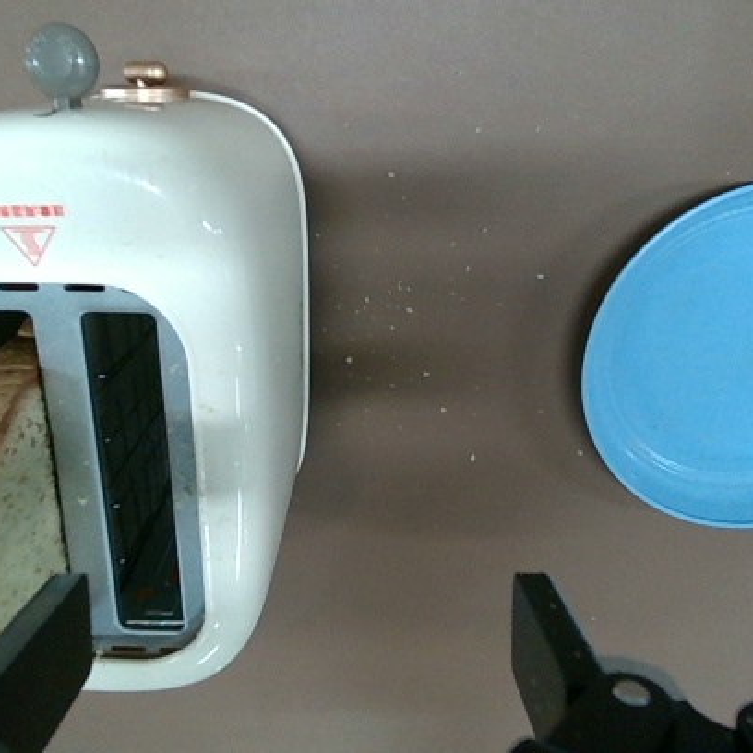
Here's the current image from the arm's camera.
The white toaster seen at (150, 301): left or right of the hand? Left
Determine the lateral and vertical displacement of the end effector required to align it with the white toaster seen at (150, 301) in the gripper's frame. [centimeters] 5.3 cm to the left, then 6.2 cm up
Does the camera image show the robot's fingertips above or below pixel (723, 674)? Above
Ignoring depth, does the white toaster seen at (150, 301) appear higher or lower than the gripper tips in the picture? Higher
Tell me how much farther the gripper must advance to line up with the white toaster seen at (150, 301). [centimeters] 6.8 cm
